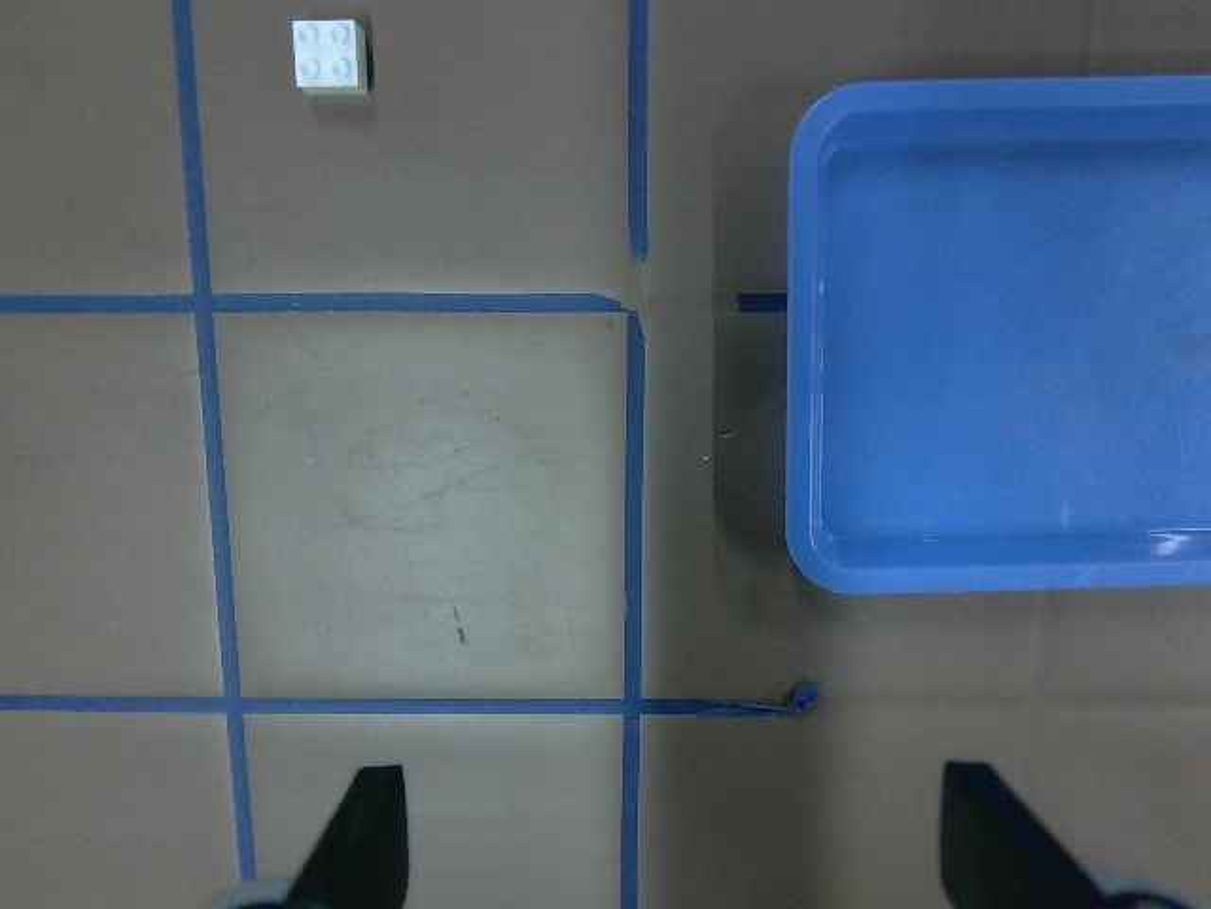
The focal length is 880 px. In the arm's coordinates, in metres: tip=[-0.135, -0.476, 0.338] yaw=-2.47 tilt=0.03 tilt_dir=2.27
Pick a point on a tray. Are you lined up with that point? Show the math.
Tray: pixel (998, 392)
Where the gripper would land: (636, 474)
Offset right in the image ~ 0.204 m
Offset up in the image ~ 0.043 m
Image right, in the arm's axes = (cos(yaw), sin(yaw)) = (cos(-2.47), sin(-2.47)) = (-0.783, -0.622)
Image up, in the arm's axes = (-sin(yaw), cos(yaw)) = (0.622, -0.783)
Move = offset right * image right + offset up * image up = 0.204 * (-0.783, -0.622) + 0.043 * (0.622, -0.783) = (-0.133, -0.161) m
Target = tip + move = (-0.135, -0.476) + (-0.133, -0.161) = (-0.268, -0.637) m
Distance to move = sqrt((-0.133)**2 + (-0.161)**2) = 0.209 m
Lined up (within 0.02 m)? 0.209 >= 0.02, so no
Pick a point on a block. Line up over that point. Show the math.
Block: pixel (330, 46)
Where the gripper would land: (636, 474)
Offset right in the image ~ -0.154 m
Offset up in the image ~ 0.229 m
Image right, in the arm's axes = (cos(yaw), sin(yaw)) = (cos(-2.47), sin(-2.47)) = (-0.783, -0.622)
Image up, in the arm's axes = (-sin(yaw), cos(yaw)) = (0.622, -0.783)
Move = offset right * image right + offset up * image up = -0.154 * (-0.783, -0.622) + 0.229 * (0.622, -0.783) = (0.263, -0.084) m
Target = tip + move = (-0.135, -0.476) + (0.263, -0.084) = (0.128, -0.560) m
Distance to move = sqrt(0.263**2 + (-0.084)**2) = 0.276 m
Lined up to begin with (within 0.02 m)? 0.276 >= 0.02, so no
